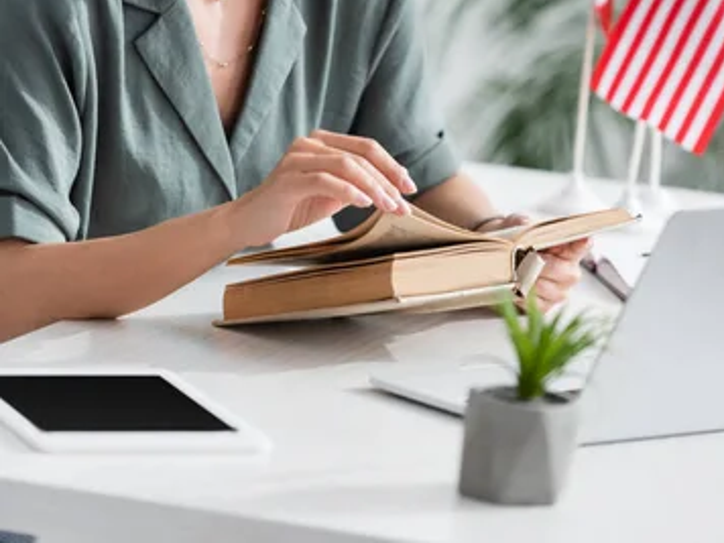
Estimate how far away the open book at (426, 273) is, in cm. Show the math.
Opposite edges: (231, 260), (610, 229)
True size ~ 23.5 cm
Size in the image = sqrt((610 - 231)**2 + (260 - 229)**2) = 380 px
Focal length ~ 3380 px
Distance = focal length * true size / size in the image = 3380 * 23.5 / 380 = 209.0 cm
